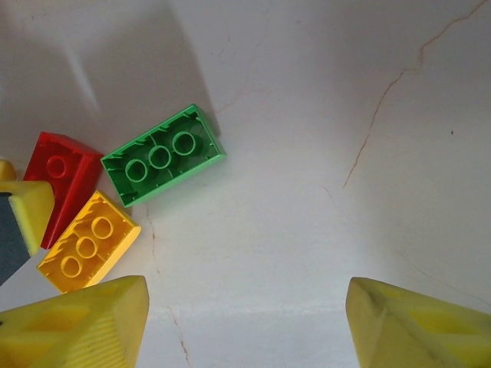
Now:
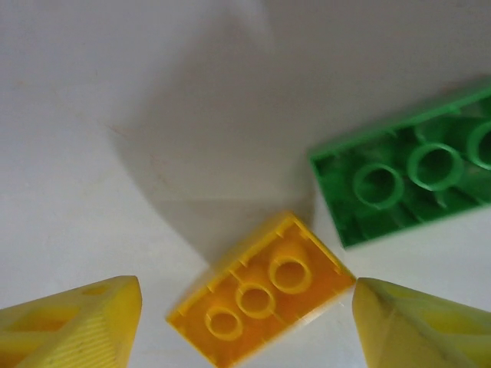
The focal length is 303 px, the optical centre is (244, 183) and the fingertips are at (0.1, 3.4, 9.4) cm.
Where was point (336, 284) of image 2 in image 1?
[124, 229]
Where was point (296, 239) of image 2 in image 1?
[103, 206]
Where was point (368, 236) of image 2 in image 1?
[134, 198]
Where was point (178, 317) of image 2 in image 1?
[45, 266]
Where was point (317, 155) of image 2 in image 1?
[103, 156]
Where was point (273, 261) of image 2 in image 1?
[93, 221]
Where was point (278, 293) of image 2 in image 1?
[98, 240]
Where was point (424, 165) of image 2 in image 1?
[156, 157]
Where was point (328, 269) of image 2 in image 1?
[120, 221]
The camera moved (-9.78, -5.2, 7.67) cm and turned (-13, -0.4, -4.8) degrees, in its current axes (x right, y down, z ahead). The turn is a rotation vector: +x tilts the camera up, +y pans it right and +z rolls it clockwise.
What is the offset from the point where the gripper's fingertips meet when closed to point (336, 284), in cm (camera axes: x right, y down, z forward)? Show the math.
Match in image 1: (124, 229)
Lens distortion: small
Corrected for the turn = (124, 229) rotated by (13, 0.4, 4.8) degrees = (126, 150)
Disparity in x = 126 − 336 = -210 px
Pixels from centre = 126 − 244 = -118 px
Depth = (focal length × move right − pixels from centre × move ahead) / disparity = (303 × (-9.78) − (-118) × 7.67) / (-210) = (-2963.34 − (-905.06)) / (-210) = -2058.28 / (-210) = 9.8 cm
Right of the camera = (x − centre x) × depth / focal length = (336 − 244) × 9.8 / 303 = 3.0 cm
Down from the camera = (y − centre y) × depth / focal length = (284 − 183) × 9.8 / 303 = 3.3 cm
Offset = (right, down, depth) − fingertips = (3.0, 3.3, 9.8) − (0.1, 3.4, 9.4) = (2.9, -0.1, 0.4) cm
Between the fingers? maybe
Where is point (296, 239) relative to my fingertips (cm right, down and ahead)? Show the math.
Match in image 1: (103, 206)
Lens distortion: small
Corrected for the turn = (103, 206) rotated by (13, 0.4, 4.8) degrees = (105, 125)
Disparity in x = 105 − 296 = -191 px
Pixels from centre = 105 − 244 = -139 px
Depth = (focal length × move right − pixels from centre × move ahead) / disparity = (303 × (-9.78) − (-139) × 7.67) / (-191) = (-2963.34 − (-1066.13)) / (-191) = -1897.21 / (-191) = 9.9 cm
Right of the camera = (x − centre x) × depth / focal length = (296 − 244) × 9.9 / 303 = 1.7 cm
Down from the camera = (y − centre y) × depth / focal length = (239 − 183) × 9.9 / 303 = 1.8 cm
Offset = (right, down, depth) − fingertips = (1.7, 1.8, 9.9) − (0.1, 3.4, 9.4) = (1.6, -1.6, 0.5) cm
Between the fingers? maybe
